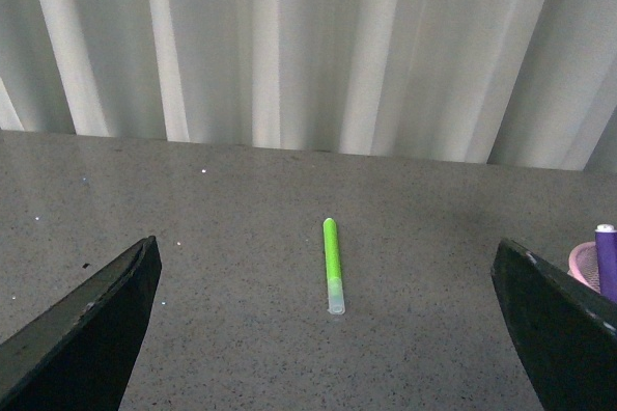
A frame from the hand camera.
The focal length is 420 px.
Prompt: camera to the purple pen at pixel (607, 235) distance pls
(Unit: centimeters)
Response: ~34.9 cm.

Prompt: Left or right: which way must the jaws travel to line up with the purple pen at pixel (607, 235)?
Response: Right.

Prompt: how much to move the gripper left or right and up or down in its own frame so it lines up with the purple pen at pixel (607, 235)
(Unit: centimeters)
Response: Right by 26.6 cm, then down by 15.5 cm.

